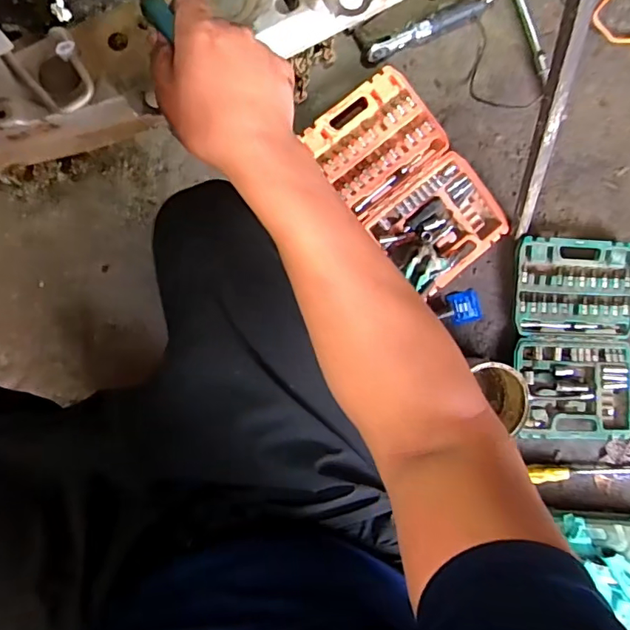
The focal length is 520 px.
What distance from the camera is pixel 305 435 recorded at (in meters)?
0.48

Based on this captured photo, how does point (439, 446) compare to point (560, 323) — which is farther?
point (560, 323)

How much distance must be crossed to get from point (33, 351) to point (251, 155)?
74.7cm

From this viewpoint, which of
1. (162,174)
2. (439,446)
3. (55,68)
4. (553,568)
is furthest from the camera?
(162,174)

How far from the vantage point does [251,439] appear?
0.49 m

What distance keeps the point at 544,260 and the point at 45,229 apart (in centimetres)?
94.3

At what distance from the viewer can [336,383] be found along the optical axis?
0.40 meters

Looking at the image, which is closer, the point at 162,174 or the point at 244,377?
the point at 244,377

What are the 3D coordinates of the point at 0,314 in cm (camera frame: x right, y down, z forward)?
(-55.6, -0.1, 92.1)

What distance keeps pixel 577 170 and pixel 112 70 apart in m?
0.90

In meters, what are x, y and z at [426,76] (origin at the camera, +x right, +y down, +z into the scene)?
(0.217, -0.462, 1.001)

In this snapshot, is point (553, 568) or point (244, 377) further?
point (244, 377)

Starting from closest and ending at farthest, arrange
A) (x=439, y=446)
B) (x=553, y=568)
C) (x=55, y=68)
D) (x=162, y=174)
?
(x=553, y=568) < (x=439, y=446) < (x=55, y=68) < (x=162, y=174)

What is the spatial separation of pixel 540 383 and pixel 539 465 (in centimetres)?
17.0

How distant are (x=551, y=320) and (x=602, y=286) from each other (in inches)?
5.05

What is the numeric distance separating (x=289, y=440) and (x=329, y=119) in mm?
680

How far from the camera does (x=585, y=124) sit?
104.9 cm

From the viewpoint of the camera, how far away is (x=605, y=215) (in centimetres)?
107.0

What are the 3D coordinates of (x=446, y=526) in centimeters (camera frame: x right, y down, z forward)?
(8.0, 12.7, 31.5)

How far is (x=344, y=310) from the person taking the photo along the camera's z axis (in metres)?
0.38

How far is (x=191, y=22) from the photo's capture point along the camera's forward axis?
364 millimetres

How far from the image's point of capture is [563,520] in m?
1.01

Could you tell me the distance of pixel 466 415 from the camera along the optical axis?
14.08 inches
